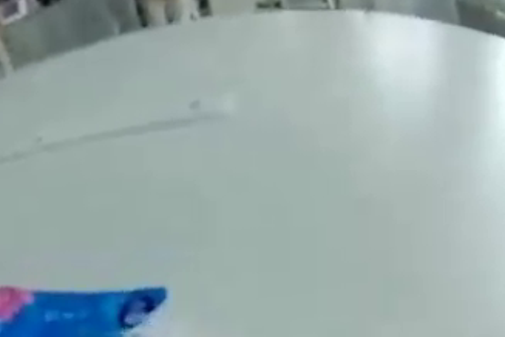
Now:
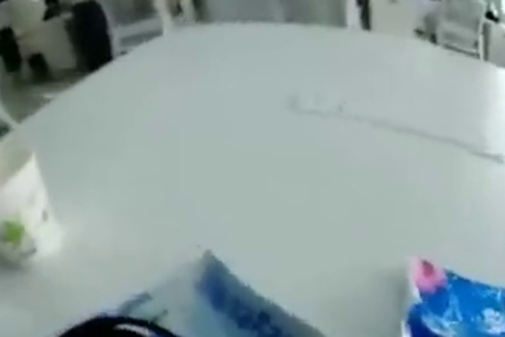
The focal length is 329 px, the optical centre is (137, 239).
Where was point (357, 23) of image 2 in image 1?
[195, 14]
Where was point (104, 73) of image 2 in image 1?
out of view
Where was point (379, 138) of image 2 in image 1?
[58, 162]
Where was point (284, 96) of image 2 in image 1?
[4, 147]
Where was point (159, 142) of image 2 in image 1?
out of view
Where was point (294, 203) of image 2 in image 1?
out of view
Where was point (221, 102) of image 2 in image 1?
out of view
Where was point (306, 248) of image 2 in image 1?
out of view
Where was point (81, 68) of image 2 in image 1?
out of view
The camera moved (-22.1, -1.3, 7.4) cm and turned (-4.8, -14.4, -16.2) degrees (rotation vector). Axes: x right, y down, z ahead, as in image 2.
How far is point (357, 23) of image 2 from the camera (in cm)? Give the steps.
Same point in image 1: (195, 14)
Lens distortion: too large to triangulate
Depth ≈ 171.9 cm
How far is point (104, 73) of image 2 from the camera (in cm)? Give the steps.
Same point in image 1: out of view, so can't triangulate
Depth ≈ 63.2 cm
